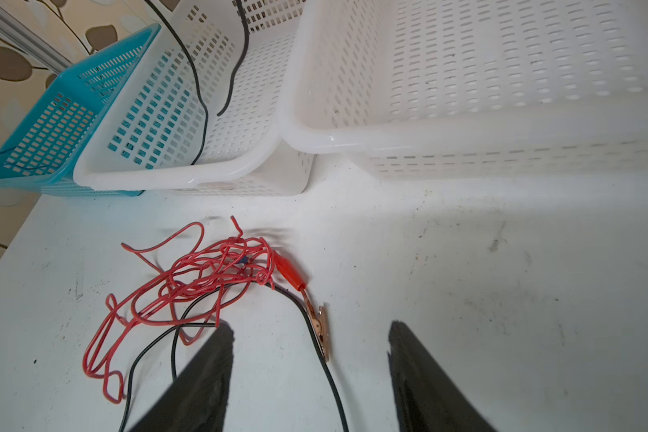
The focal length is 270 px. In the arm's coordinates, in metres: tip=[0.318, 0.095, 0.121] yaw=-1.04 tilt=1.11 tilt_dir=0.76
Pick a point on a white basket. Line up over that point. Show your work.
White basket: at (478, 63)
Going straight down, the gripper lands at: (376, 357)
Offset right in the image ≈ 0.125 m
Offset up in the image ≈ 0.209 m
Image right, in the arm's axes = (cos(yaw), sin(yaw)) = (cos(-1.04), sin(-1.04)) = (0.506, -0.862)
Image up, in the arm's axes = (-sin(yaw), cos(yaw)) = (0.862, 0.506)
Move = offset right · image right + offset up · image up = 0.125 · (0.506, -0.862) + 0.209 · (0.862, 0.506) = (0.243, -0.002) m
Target = tip + move = (0.318, 0.095) + (0.243, -0.002) = (0.561, 0.093) m
Length of the move = √(0.243² + (-0.002)²) = 0.243 m
Lined up to begin with (within 0.02 m)? 0.243 ≥ 0.02, so no
